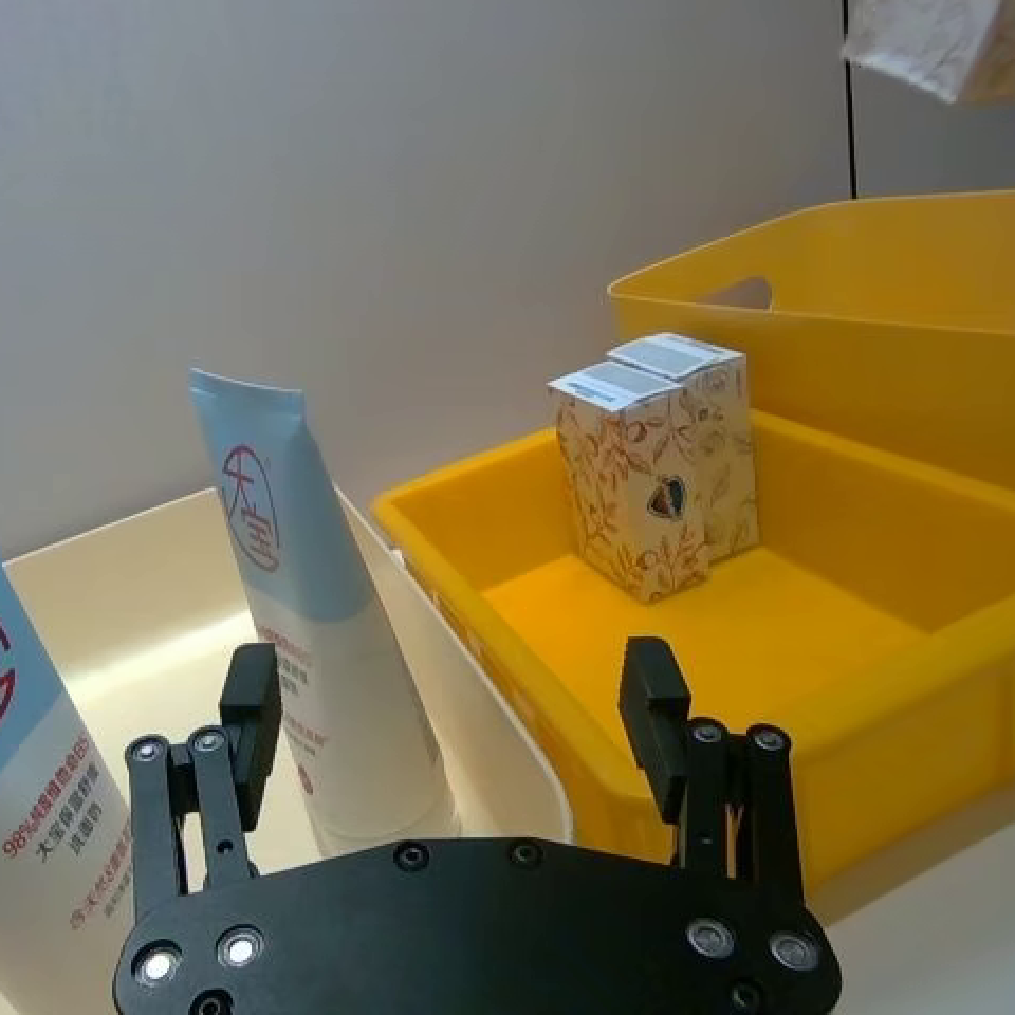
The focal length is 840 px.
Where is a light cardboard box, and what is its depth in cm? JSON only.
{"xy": [624, 421], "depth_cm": 34.8}
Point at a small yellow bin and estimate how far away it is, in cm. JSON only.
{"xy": [912, 618], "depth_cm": 32.8}
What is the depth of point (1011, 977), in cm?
21.2
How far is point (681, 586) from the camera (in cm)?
38.7
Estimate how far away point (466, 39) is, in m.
0.44
